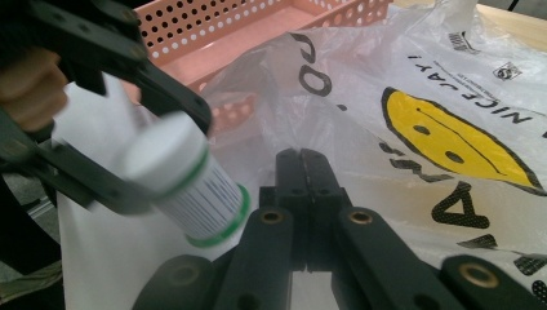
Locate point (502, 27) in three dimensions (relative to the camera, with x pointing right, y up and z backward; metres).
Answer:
(0.302, 0.167, -0.366)

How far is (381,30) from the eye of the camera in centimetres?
28.9

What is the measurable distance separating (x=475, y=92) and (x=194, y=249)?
0.294 metres

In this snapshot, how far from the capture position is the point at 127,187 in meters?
0.109

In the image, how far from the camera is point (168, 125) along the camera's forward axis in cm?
12.5

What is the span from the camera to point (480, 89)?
26.7 centimetres

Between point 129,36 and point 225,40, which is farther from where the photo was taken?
point 225,40

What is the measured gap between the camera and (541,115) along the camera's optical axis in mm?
236

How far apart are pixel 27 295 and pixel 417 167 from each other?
1.558 ft

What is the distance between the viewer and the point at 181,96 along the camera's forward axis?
0.131 meters

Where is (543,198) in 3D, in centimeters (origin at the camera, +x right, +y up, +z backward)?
(17.8, -2.9, -18.4)

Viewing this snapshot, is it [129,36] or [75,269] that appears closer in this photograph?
[129,36]

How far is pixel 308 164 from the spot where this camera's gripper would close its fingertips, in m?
0.017

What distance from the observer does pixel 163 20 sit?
383 millimetres

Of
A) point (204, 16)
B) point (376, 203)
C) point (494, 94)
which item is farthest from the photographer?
point (204, 16)

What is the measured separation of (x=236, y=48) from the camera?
16.16 inches

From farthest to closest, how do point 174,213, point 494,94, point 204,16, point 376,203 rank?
point 204,16 → point 494,94 → point 376,203 → point 174,213

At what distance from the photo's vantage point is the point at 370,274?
5.3 cm

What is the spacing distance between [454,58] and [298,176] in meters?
0.289

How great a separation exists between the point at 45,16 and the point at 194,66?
292 millimetres

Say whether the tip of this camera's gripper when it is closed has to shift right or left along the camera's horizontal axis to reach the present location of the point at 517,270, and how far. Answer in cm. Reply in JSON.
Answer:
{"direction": "right", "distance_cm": 13.8}

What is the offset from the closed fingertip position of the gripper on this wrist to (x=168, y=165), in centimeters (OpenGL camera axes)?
(-5.1, 0.2, 0.0)

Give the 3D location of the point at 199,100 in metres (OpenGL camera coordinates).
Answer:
(-0.036, 0.026, -0.135)

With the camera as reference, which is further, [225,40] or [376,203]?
[225,40]

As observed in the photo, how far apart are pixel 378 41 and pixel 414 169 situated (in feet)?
0.476

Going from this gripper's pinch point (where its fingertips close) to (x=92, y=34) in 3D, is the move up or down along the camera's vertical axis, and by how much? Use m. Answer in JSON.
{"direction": "up", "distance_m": 0.060}

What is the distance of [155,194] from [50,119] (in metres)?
0.107
